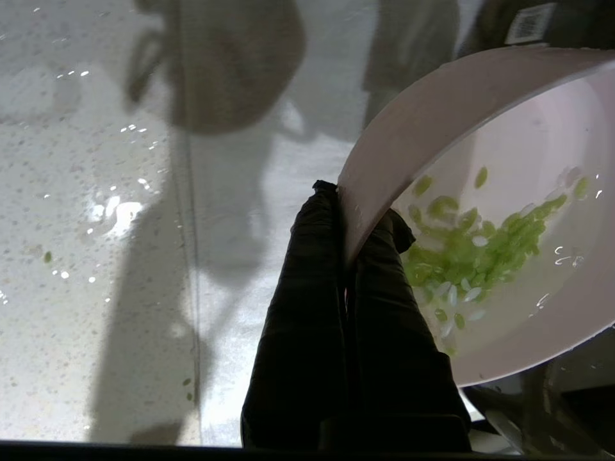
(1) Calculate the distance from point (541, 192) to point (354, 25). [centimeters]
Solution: My estimate is 21.1 cm.
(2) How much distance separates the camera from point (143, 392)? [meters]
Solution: Somewhere near 0.351 m.
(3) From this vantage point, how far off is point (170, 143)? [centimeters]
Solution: 29.5 cm, roughly.
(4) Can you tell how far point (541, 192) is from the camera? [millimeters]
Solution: About 160 mm.
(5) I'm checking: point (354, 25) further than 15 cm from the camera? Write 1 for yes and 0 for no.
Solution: 1
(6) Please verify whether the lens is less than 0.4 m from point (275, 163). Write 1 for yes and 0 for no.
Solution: 1
